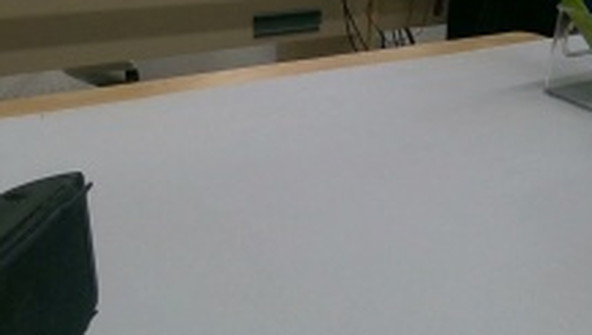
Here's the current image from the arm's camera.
Q1. Relative to the camera, is the surface at (358, 9) farther off than the surface at (533, 110)?
A: No
B: Yes
A1. B

Q2. Tell me the distance from the viewpoint to the surface at (4, 317).
A: 3.4 cm
B: 7.0 cm
C: 1.7 cm
A2. B

Q3. Distance of the surface at (285, 164) from the lens?
A: 21.2 cm
B: 36.5 cm
A3. B

Q4. The surface at (285, 164) is how far from the surface at (4, 317)?
A: 6.2 cm
B: 29.7 cm
C: 13.5 cm
A4. B

Q5. how far is it the surface at (566, 42) to the surface at (358, 9)
A: 133.1 cm
B: 75.8 cm
A5. A

Q6. Depth-wise, which is further back, the surface at (566, 42) or the surface at (135, 58)?
A: the surface at (566, 42)
B: the surface at (135, 58)
A6. B

